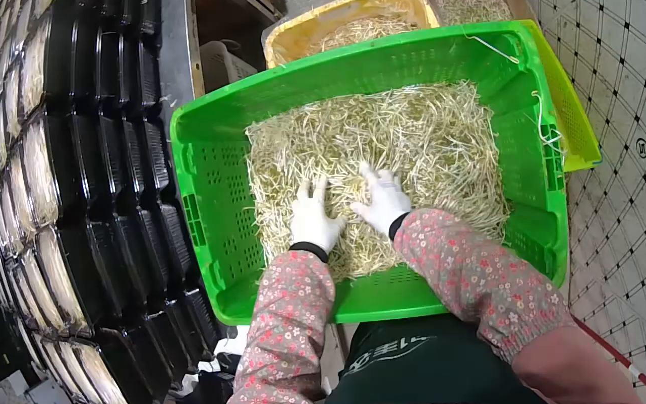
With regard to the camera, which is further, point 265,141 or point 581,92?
point 581,92

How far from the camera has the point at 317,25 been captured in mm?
743

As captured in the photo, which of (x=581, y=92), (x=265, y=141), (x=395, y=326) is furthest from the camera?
(x=581, y=92)

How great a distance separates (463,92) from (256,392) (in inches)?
25.42

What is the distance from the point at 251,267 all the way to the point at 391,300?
0.947 feet

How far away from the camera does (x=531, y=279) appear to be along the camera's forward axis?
0.259m

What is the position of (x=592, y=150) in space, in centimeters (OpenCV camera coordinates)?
(84.2, -18.4, 69.2)

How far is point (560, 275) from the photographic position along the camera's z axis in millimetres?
337

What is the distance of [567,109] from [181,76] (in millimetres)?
1188

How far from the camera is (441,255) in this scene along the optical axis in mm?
382

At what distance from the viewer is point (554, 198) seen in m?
0.334

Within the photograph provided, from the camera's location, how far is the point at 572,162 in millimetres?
729

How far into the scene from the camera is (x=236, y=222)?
59.5cm

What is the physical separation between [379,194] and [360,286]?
16.8 cm

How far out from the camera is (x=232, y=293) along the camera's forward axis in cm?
54.6

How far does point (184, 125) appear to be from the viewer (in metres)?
0.499

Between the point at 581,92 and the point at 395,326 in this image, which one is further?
the point at 581,92

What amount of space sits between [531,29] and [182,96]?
1.177m

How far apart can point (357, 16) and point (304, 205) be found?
55.5cm

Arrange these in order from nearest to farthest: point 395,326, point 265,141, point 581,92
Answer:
point 395,326
point 265,141
point 581,92

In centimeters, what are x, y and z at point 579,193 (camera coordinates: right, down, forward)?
(106.5, -6.1, 96.4)

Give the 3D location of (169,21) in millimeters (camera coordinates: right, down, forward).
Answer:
(-357, -424, 566)
